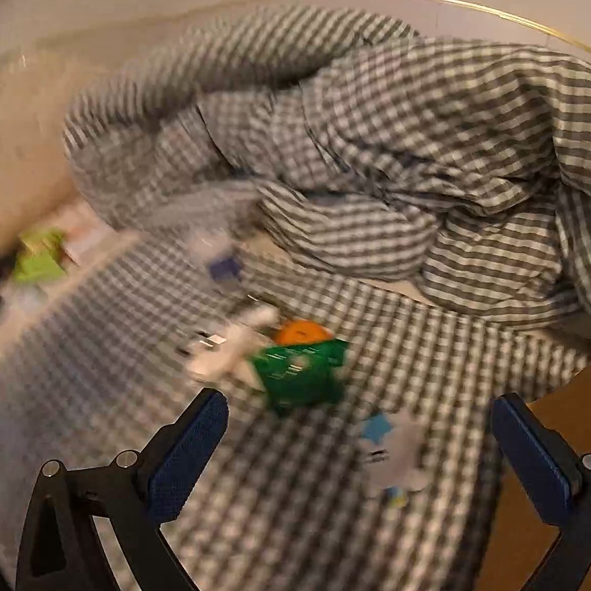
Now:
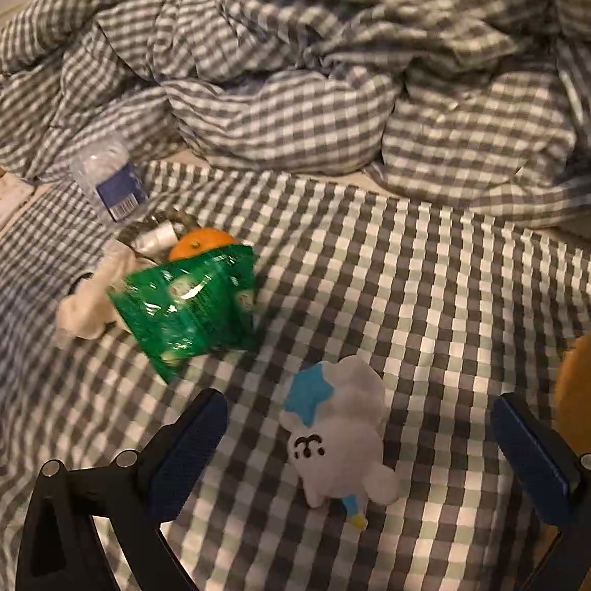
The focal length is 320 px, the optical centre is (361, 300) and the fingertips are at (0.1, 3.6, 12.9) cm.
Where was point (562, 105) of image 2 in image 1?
[555, 241]
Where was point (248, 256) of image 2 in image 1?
[341, 347]
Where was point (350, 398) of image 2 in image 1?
[403, 432]
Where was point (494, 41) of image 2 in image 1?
[511, 195]
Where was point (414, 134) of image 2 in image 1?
[448, 259]
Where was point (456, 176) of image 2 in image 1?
[475, 292]
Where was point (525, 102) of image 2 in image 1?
[529, 238]
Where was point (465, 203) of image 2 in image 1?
[479, 312]
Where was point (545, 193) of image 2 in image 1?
[537, 306]
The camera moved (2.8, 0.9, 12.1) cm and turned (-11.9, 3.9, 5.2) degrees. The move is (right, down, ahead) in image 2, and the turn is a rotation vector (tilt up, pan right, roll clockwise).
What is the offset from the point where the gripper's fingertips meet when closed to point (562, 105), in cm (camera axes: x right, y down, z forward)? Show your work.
In image 1: (555, 241)
Lens distortion: too large to triangulate
Depth by eye ≈ 18.6 cm
Right of the camera ≈ 16.5 cm
Down from the camera ≈ -16.0 cm
Offset = (right, down, depth) - fingertips = (16.5, -16.0, 18.6) - (0.1, 3.6, 12.9) = (16.4, -19.6, 5.7) cm
Would the fingertips close on that exact spot? no
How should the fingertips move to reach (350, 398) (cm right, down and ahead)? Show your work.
In image 1: (403, 432)
Lens distortion: too large to triangulate
Depth by eye ≈ 12.9 cm
Right of the camera ≈ -0.5 cm
Down from the camera ≈ 4.1 cm
Offset = (right, down, depth) - fingertips = (-0.5, 4.1, 12.9) - (0.1, 3.6, 12.9) = (-0.6, 0.5, 0.0) cm
Would the fingertips close on that exact spot? yes
